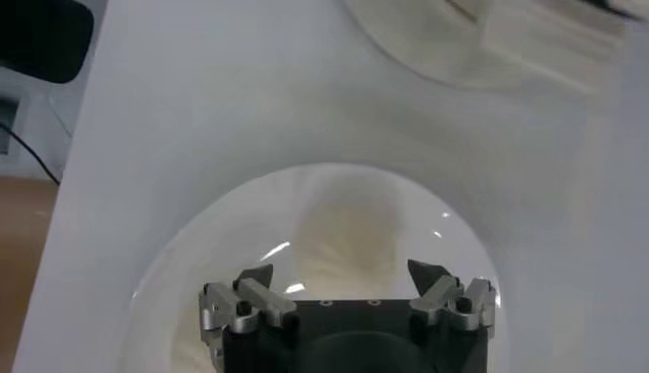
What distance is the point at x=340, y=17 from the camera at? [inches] 11.2 inches
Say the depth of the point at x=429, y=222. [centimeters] 27.9 centimeters
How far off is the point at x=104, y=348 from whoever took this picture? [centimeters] 24.2 centimeters
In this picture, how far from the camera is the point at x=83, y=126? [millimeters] 240 millimeters
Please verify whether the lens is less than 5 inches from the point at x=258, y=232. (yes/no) No
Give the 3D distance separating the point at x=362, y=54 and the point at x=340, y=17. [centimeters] 3.6 centimeters
